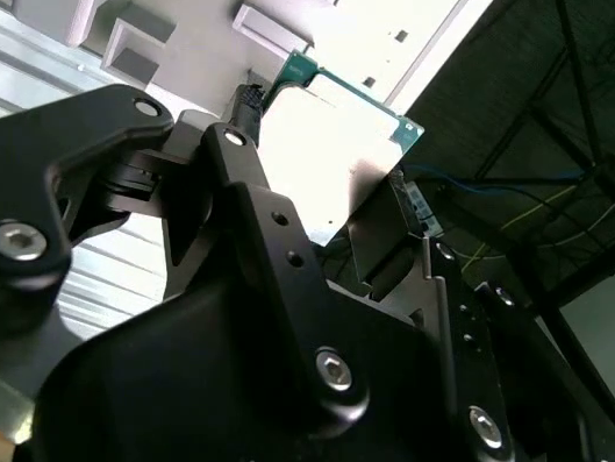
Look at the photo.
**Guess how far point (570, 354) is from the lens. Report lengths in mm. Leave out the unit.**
1199

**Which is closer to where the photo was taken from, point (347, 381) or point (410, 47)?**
point (347, 381)

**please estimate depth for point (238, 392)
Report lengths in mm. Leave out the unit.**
66

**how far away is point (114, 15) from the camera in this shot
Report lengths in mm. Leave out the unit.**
319

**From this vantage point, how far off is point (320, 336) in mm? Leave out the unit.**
71

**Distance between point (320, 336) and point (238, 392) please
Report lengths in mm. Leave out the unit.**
15

